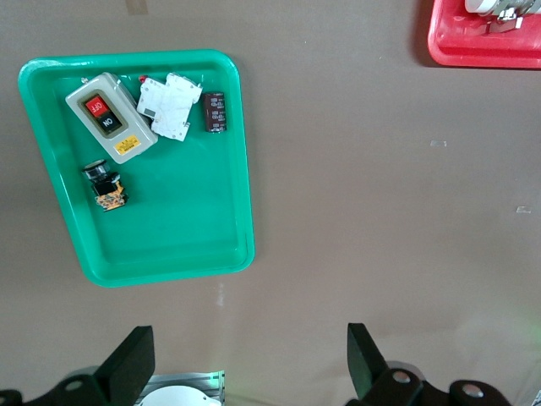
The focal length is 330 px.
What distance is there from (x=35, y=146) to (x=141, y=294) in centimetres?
28.0

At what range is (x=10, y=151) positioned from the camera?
1.434 ft

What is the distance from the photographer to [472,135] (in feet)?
1.743

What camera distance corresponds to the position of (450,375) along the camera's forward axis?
2.586 ft

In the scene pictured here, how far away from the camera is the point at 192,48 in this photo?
419 mm

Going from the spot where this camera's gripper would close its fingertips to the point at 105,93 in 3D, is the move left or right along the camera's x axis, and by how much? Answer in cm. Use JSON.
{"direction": "left", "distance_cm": 18.6}

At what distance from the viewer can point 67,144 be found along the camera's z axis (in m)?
0.438

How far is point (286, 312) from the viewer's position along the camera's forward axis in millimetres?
627

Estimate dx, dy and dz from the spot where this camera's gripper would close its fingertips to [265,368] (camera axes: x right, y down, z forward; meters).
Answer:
(-0.007, 0.276, 0.518)

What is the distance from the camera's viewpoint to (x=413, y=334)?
70.7cm

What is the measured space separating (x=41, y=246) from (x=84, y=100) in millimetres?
259

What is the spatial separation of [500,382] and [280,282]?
2.268 ft

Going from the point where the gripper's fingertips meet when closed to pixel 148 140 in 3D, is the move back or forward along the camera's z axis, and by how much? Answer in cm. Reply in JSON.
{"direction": "forward", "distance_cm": 24.8}

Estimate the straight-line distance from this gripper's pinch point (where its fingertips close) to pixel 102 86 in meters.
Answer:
0.349

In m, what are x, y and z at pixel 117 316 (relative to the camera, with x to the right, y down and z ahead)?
(-0.275, 0.194, 0.572)

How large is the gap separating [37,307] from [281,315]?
42.1cm

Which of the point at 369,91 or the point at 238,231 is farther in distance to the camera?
the point at 238,231

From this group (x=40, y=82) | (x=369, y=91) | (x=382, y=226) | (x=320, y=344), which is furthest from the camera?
(x=320, y=344)

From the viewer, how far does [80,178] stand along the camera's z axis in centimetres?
46.1

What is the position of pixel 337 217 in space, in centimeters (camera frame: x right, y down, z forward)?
(10.9, 1.9, 55.7)

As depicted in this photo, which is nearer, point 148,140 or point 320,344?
point 148,140

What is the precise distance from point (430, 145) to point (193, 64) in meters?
0.382

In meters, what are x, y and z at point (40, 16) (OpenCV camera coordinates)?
(-0.273, -0.223, 0.382)

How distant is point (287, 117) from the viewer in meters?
0.474

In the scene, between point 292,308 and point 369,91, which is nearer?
point 369,91

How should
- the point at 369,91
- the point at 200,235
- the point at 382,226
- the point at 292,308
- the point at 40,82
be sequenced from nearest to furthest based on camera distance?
1. the point at 40,82
2. the point at 369,91
3. the point at 200,235
4. the point at 382,226
5. the point at 292,308

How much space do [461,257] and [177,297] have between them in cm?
54.4
